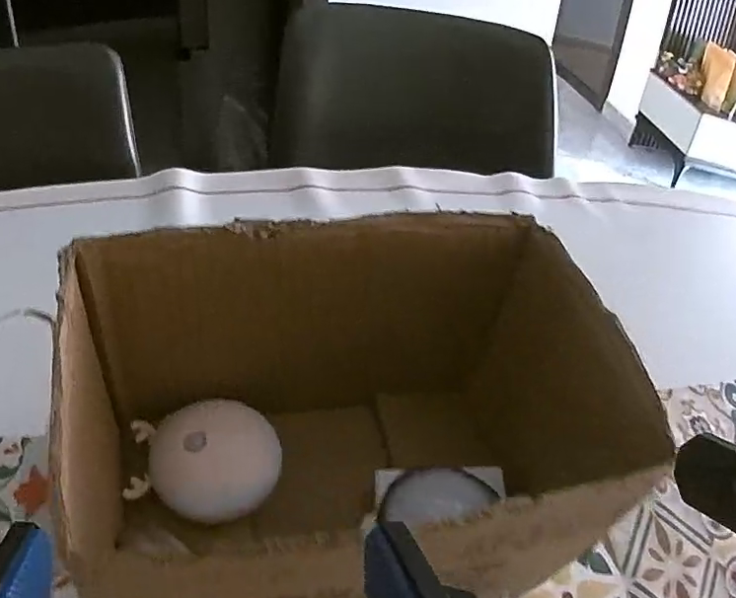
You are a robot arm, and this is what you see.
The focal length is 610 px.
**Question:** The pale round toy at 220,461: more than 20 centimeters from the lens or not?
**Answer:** yep

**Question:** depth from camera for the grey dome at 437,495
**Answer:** approx. 26.4 centimeters

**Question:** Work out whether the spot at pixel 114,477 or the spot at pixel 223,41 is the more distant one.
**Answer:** the spot at pixel 223,41

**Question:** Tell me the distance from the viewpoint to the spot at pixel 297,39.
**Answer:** approx. 70.0 centimeters

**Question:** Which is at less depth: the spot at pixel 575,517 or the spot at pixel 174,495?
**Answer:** the spot at pixel 575,517

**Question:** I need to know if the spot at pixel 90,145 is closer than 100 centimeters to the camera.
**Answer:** yep

